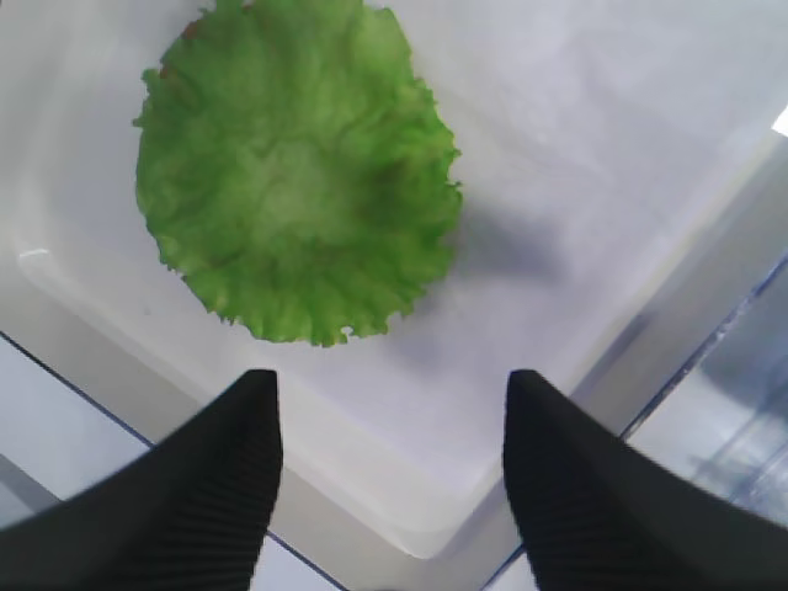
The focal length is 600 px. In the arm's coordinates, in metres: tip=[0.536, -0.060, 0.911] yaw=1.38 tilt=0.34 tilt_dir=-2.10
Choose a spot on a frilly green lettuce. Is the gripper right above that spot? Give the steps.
Frilly green lettuce: at (298, 166)
Spot straight below the gripper: (476, 284)
Offset right in the picture ≈ -0.056 m
Offset up in the picture ≈ 0.039 m
Picture right, in the arm's axes = (cos(yaw), sin(yaw)) = (cos(1.38), sin(1.38)) = (0.190, 0.982)
Picture up, in the arm's axes = (-sin(yaw), cos(yaw)) = (-0.982, 0.190)
Move = offset right × picture right + offset up × picture up = -0.056 × (0.190, 0.982) + 0.039 × (-0.982, 0.190) = (-0.049, -0.048) m
Target = tip + move = (0.536, -0.060) + (-0.049, -0.048) = (0.487, -0.108) m
Length of the move = √((-0.049)² + (-0.048)²) = 0.069 m
Lined up (within 0.02 m)? 0.069 ≥ 0.02, so no
